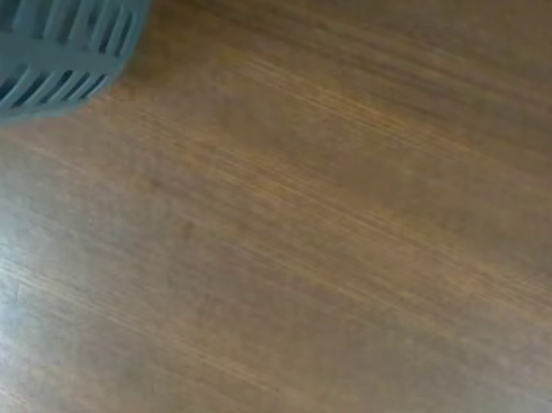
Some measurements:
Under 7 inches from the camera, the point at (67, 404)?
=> no
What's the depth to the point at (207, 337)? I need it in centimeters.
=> 35.7 centimeters
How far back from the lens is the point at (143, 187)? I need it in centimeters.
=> 35.4 centimeters
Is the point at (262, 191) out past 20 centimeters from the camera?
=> yes
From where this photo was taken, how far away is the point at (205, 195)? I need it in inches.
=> 13.8 inches
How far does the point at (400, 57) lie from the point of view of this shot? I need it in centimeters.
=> 33.2 centimeters
